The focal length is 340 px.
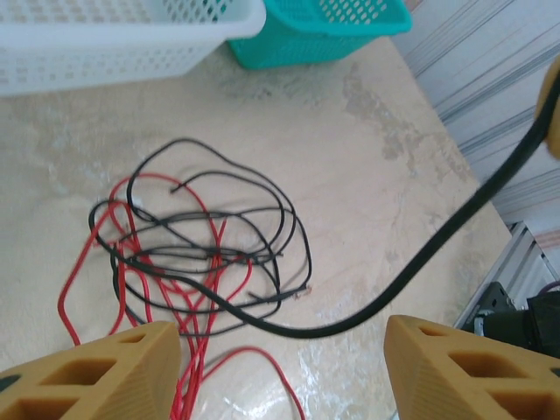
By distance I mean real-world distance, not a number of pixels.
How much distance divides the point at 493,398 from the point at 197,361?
24.8 centimetres

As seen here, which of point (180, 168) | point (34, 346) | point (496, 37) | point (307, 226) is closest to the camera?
point (34, 346)

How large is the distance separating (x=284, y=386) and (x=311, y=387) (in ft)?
0.095

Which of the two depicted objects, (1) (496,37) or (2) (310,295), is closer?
(2) (310,295)

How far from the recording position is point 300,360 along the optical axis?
0.313 metres

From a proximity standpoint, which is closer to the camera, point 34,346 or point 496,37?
point 34,346

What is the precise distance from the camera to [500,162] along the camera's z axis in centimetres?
65.1

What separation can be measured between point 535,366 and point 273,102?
0.390 meters

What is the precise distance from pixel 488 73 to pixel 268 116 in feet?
1.541

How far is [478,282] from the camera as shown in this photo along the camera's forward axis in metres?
0.510

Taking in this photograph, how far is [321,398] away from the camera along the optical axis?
0.311 m

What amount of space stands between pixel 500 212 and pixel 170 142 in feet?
2.177

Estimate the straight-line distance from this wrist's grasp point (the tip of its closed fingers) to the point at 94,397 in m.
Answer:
0.048

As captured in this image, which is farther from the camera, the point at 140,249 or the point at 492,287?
the point at 492,287

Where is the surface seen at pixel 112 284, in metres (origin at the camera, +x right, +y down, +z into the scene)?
(-0.124, 0.058, 0.255)

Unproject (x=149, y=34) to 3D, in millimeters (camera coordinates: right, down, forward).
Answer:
(-84, -114, 223)

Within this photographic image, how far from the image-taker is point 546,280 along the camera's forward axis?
2.049 ft

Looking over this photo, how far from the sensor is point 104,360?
2.81 inches

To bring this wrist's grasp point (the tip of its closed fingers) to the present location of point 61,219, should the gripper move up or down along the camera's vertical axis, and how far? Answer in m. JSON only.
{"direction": "up", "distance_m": 0.026}

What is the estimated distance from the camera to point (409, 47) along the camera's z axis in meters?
0.692

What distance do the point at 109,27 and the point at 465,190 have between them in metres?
0.581

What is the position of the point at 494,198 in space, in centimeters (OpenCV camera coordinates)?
(44.0, -1.9, 68.0)

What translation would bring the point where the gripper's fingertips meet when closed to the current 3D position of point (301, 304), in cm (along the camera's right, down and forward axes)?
(2.4, 6.1, 24.2)

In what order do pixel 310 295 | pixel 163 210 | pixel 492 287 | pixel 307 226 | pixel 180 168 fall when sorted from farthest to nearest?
pixel 492 287, pixel 307 226, pixel 310 295, pixel 180 168, pixel 163 210

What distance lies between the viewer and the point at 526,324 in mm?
400

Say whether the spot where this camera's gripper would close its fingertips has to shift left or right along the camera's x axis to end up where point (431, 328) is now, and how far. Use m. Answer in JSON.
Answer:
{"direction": "right", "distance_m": 0.036}

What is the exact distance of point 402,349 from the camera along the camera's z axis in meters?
0.079
